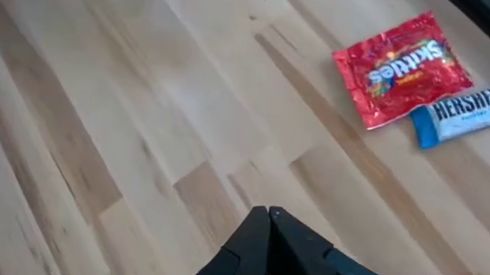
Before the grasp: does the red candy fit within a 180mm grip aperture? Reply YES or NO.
YES

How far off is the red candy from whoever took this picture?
about 247mm

